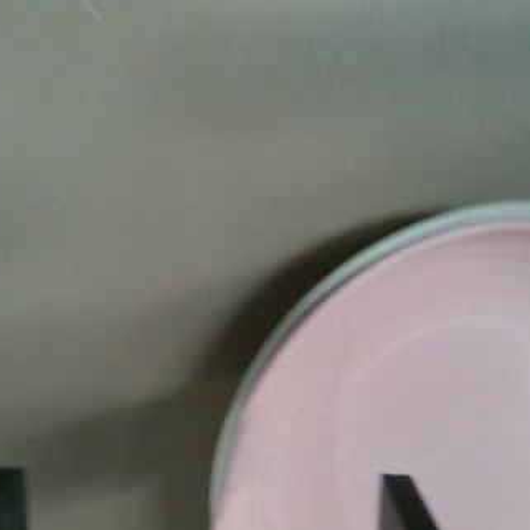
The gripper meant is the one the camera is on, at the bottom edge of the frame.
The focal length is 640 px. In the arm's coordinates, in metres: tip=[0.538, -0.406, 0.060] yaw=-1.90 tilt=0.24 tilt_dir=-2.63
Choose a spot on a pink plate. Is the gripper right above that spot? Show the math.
Pink plate: at (504, 397)
Where the gripper would land: (182, 408)
Gap right in the picture ≈ 0.112 m
Gap up in the picture ≈ 0.000 m
Picture right, in the arm's axes = (cos(yaw), sin(yaw)) = (cos(-1.90), sin(-1.90)) = (-0.323, -0.946)
Picture up, in the arm's axes = (-sin(yaw), cos(yaw)) = (0.946, -0.323)
Move = gap right × picture right + gap up × picture up = 0.112 × (-0.323, -0.946) + 0.000 × (0.946, -0.323) = (-0.036, -0.106) m
Target = tip + move = (0.538, -0.406) + (-0.036, -0.106) = (0.502, -0.512) m
Length of the move = √((-0.036)² + (-0.106)²) = 0.112 m
Lined up (within 0.02 m)? 0.112 ≥ 0.02, so no
